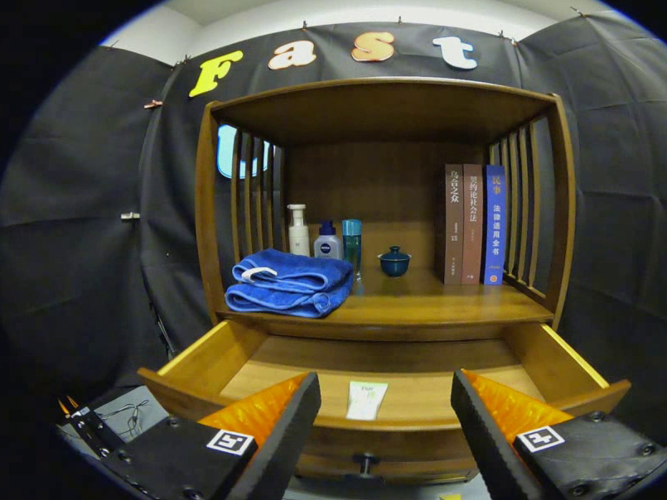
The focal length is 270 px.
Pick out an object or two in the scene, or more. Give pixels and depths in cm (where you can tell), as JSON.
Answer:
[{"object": "open drawer", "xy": [198, 360], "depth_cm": 31.0}, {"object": "white ceiling strip", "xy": [380, 0]}]

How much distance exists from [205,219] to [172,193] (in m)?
0.950

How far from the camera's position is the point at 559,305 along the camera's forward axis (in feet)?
0.908

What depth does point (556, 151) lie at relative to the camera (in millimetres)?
268

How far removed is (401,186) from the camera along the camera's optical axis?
2.100ft

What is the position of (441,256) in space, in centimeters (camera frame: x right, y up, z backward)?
(22.6, -1.3, -54.0)

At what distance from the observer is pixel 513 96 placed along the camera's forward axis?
267 mm

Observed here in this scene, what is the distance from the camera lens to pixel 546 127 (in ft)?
2.377

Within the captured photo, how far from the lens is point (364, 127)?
523 millimetres

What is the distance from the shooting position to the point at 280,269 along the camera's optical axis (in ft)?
1.473

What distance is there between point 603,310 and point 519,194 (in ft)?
2.021

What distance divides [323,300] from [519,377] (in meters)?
0.330

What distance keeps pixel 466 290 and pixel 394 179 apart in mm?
361

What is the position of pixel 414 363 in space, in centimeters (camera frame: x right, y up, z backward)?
(12.6, -21.4, -39.2)

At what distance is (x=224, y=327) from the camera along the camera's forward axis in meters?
0.387

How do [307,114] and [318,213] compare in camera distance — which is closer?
[307,114]

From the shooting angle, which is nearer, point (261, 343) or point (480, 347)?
point (480, 347)

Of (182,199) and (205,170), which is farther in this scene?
(182,199)
